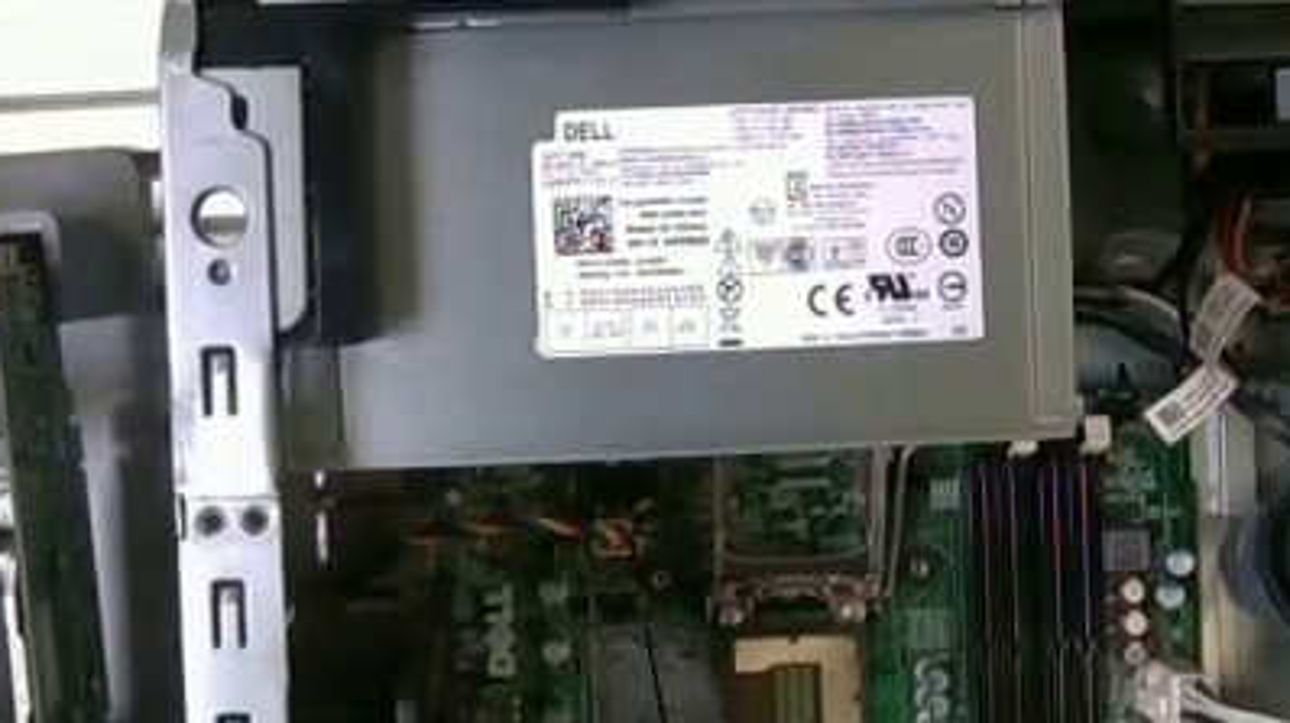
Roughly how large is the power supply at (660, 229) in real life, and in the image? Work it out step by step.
True size ≈ 12.3 cm
Edges: (366, 244), (1069, 209)
Size in pixels = √((1069 − 366)² + (244 − 209)²) = 704 px
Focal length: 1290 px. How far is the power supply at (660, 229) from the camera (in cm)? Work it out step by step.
Distance = focal length × true size / size in pixels = 1290 × 12.3 / 704 = 22.5 cm
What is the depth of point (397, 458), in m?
0.223
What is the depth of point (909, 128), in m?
0.223
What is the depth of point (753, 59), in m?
0.223
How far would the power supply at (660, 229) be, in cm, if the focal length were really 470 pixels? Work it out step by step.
Distance = focal length × true size / size in pixels = 470 × 12.3 / 704 = 8.2 cm
